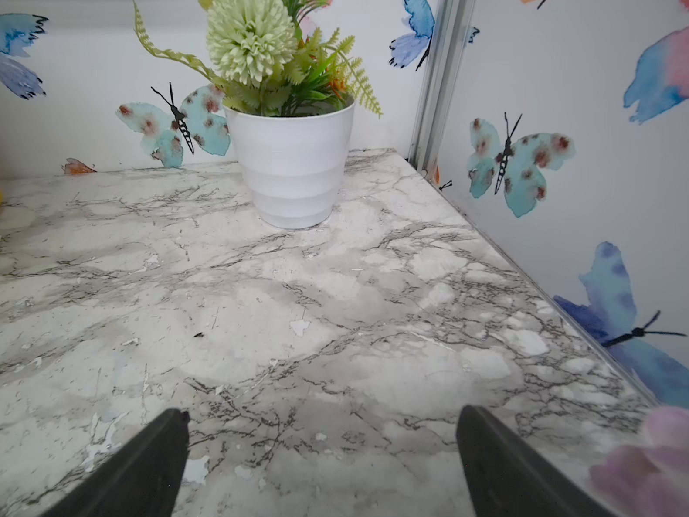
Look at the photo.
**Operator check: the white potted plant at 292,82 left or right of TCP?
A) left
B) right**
A

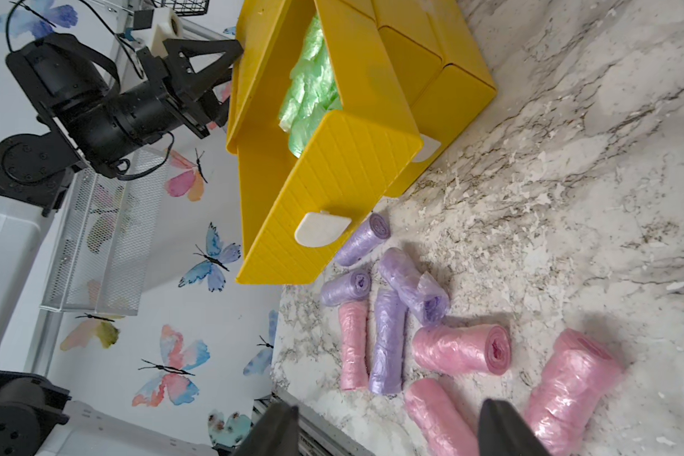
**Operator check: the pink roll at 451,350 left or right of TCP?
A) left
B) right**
B

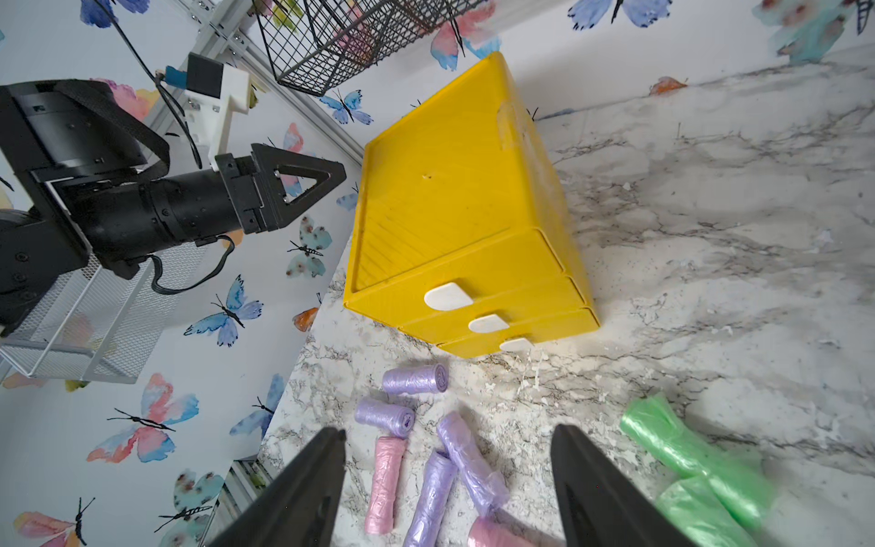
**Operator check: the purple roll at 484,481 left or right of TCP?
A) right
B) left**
A

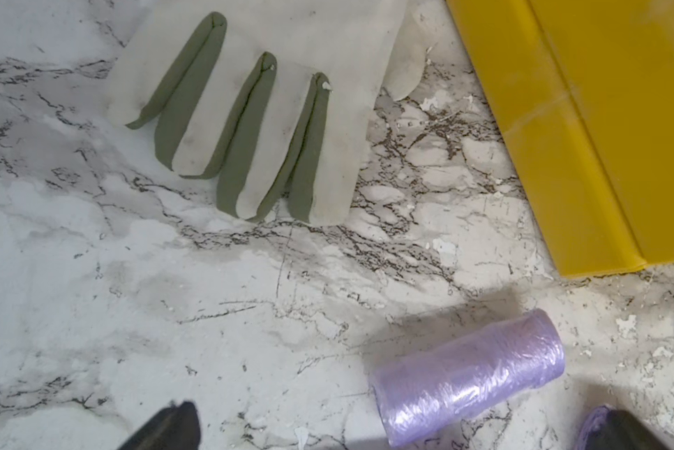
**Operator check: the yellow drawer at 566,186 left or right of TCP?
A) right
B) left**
A

